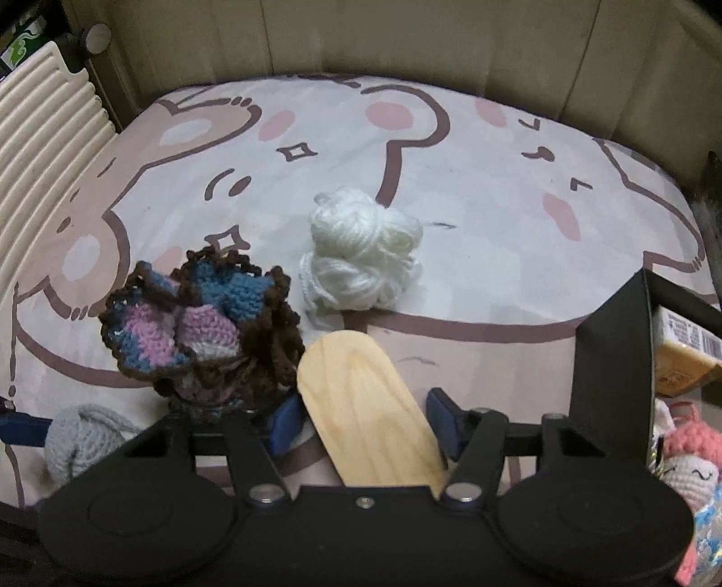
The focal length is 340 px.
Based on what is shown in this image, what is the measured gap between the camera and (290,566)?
0.130 feet

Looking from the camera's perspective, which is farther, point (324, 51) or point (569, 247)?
point (324, 51)

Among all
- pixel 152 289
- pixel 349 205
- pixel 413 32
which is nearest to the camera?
pixel 152 289

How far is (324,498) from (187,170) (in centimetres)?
30.1

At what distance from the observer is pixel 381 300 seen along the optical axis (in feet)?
0.59

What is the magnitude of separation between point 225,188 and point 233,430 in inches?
8.62

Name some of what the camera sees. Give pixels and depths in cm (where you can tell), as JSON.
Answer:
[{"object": "black box", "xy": [609, 361], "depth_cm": 13.5}, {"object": "pouch", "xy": [199, 325], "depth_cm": 12.8}, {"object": "yarn", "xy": [363, 255], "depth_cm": 15.7}, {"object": "yellow carton", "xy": [682, 348]}, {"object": "ribbed white panel", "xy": [41, 149]}, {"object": "pink crochet doll", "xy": [688, 456]}]

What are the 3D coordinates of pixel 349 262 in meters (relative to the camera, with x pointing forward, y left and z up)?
(0.159, 0.009, 0.025)

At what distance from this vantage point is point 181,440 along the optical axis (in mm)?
71

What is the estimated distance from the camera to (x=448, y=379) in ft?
0.57

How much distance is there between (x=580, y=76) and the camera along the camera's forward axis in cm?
23.4

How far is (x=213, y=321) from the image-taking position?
0.13 metres

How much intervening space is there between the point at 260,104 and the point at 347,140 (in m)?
0.13

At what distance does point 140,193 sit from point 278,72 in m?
0.23

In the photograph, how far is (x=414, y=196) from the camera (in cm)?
22.9

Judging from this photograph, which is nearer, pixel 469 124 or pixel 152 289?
pixel 152 289

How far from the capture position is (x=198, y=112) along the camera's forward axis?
0.30 meters

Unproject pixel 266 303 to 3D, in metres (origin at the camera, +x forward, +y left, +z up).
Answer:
(0.136, 0.042, 0.005)
